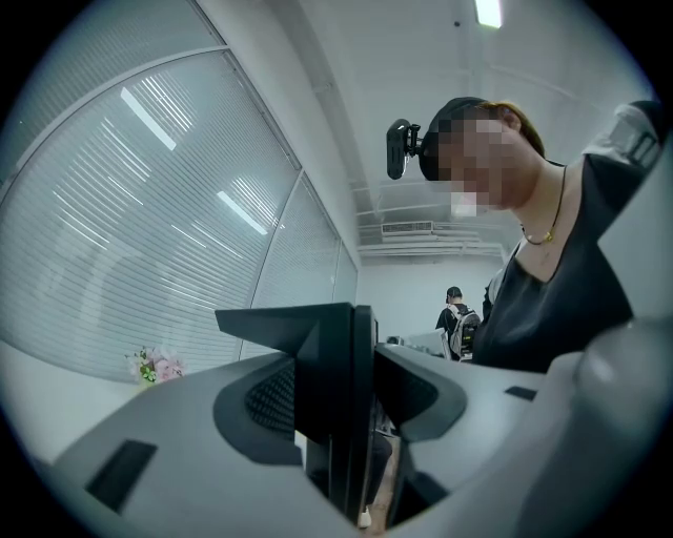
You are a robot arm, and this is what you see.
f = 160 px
Give me the range from the camera to the surface at (417, 222). Measure in centimeters. Roughly is fine. Say it as you would aloud.
=> two hundred thirty-five centimetres
delta depth the surface at (431, 299) vs the surface at (221, 143)? Measure in centimeters. Roughly is fine. Say it as you would aloud.
=> one hundred ninety-four centimetres
The surface at (195, 253) — depth? Measure in centimeters. Roughly is fine. Say it as you would aloud.
=> fifty-one centimetres
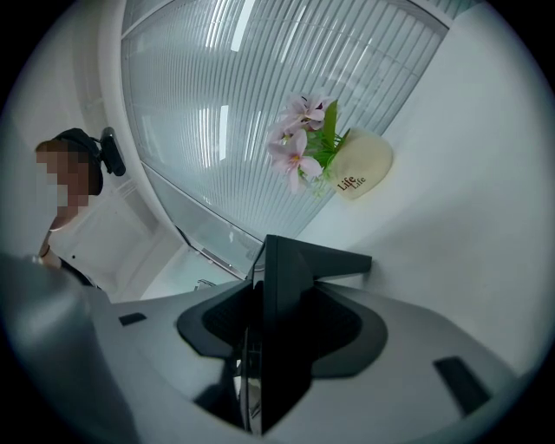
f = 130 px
Give me the range from the camera to the surface at (395, 195). Measure in centimeters. Roughly is fine. Say it as you would aloud.
=> twelve centimetres
The surface at (377, 191) — depth? Measure in centimeters. Roughly is fine. Say it as you would aloud.
=> seventeen centimetres
